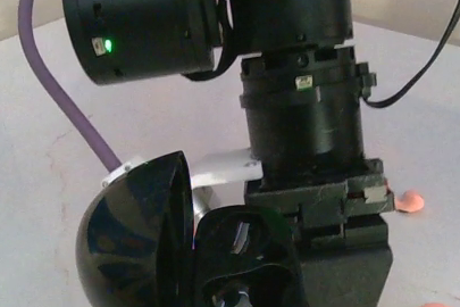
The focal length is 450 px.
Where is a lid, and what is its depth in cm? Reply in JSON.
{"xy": [135, 230], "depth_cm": 7.0}
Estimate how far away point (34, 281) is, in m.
0.285
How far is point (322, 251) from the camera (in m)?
0.203
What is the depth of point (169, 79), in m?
0.501
